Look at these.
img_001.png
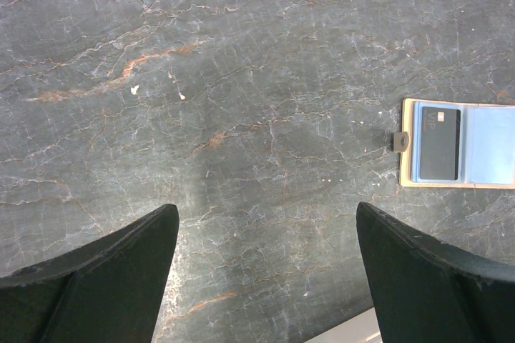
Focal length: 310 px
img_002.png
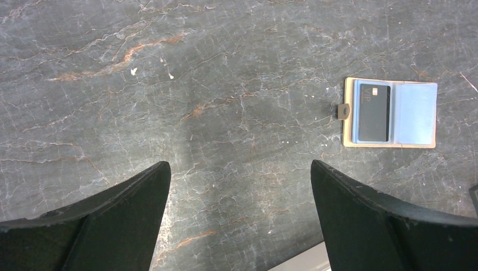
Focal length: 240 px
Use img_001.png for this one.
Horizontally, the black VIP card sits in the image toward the right.
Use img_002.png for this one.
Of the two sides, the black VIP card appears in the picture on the right.
